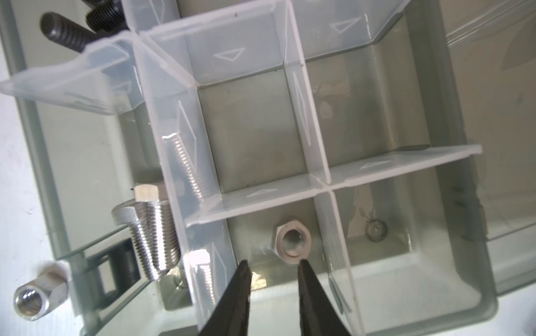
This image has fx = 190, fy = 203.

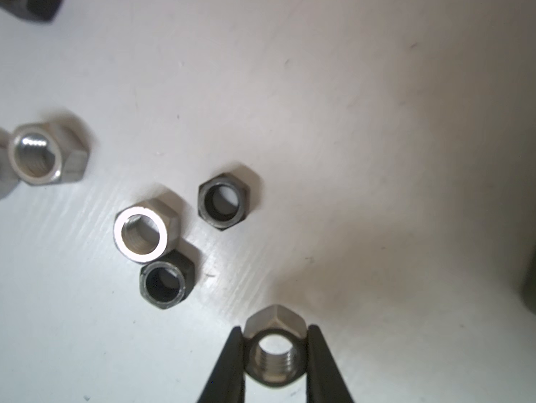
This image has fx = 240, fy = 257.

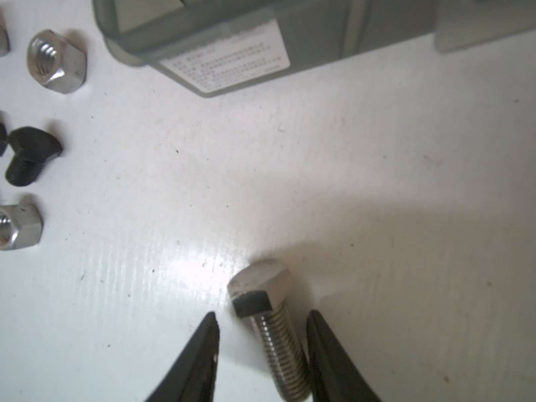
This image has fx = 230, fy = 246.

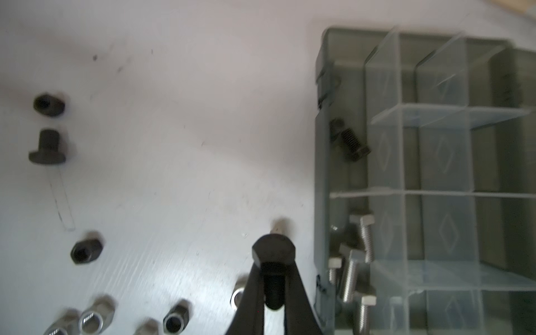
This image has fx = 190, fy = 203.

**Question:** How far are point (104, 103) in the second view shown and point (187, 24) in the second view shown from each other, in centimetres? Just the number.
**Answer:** 4.8

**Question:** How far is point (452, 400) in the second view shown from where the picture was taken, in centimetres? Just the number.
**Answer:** 12.1

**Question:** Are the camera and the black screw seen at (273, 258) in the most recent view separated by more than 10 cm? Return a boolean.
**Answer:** false

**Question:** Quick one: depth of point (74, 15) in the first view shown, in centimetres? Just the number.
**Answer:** 12.9

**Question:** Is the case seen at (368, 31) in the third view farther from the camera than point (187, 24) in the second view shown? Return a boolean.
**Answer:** false

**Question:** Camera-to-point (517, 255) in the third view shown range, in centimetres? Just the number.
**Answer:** 8.2

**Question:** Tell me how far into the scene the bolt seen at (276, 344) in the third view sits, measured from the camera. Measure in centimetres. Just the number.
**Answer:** 8.7

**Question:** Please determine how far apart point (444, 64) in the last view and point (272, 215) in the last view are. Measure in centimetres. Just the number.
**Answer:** 23.5

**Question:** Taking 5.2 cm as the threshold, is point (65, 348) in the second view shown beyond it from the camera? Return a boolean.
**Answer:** true

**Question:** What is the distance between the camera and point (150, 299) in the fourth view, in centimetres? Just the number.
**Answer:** 19.6

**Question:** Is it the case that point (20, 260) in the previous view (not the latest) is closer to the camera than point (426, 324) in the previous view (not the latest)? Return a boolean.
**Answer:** false

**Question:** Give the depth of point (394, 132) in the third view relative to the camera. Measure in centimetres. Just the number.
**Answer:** 8.6

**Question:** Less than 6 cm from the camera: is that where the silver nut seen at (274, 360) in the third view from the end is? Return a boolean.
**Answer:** false

